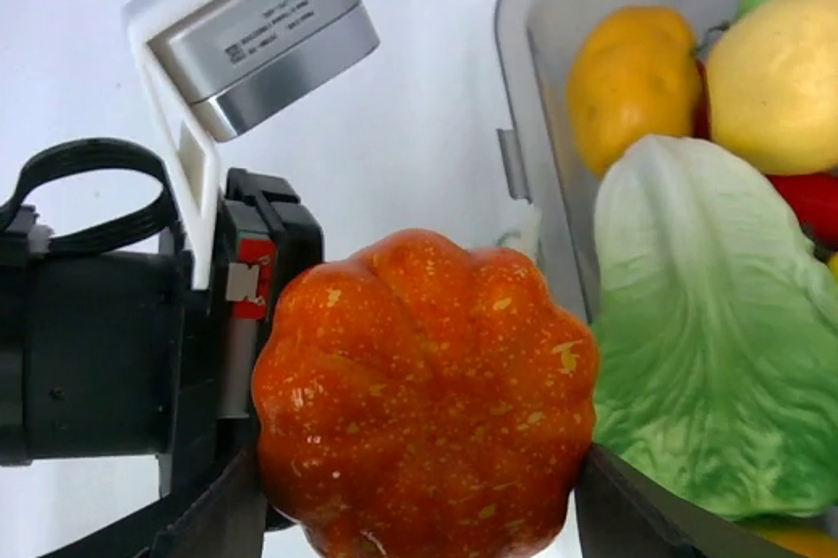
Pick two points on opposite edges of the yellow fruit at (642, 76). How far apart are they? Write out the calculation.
True span ≈ 6.6 cm
Edges: (568, 112), (694, 52)
Apparent span = √((694 - 568)² + (112 - 52)²) = 140 px
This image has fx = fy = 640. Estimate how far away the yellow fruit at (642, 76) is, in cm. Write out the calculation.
Depth = focal length × true span / apparent span = 640 × 6.6 / 140 = 30.2 cm
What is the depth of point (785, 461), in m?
0.23
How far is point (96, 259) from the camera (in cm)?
15.7
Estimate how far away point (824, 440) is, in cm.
23.2
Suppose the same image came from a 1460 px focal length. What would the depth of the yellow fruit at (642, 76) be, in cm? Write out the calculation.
Depth = focal length × true span / apparent span = 1460 × 6.6 / 140 = 68.8 cm
